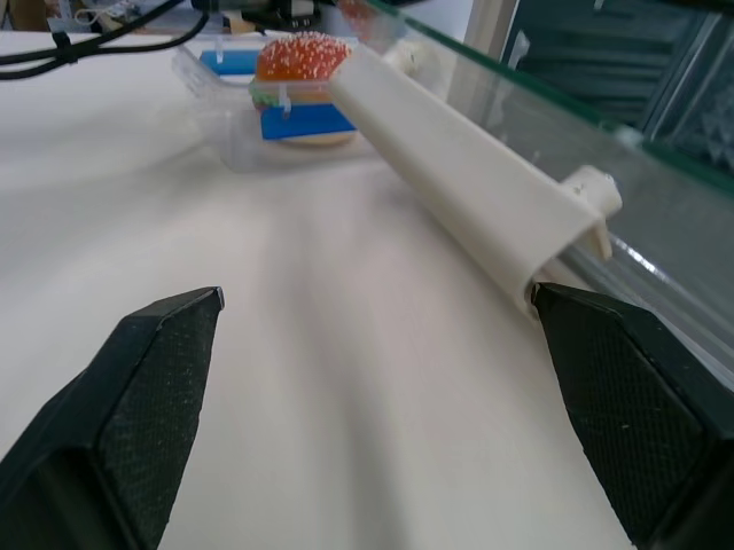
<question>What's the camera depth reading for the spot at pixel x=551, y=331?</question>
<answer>Looks like 9.5cm.</answer>
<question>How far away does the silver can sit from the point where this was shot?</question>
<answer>I can't see the silver can here.</answer>
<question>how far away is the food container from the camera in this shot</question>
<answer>30.5cm.</answer>
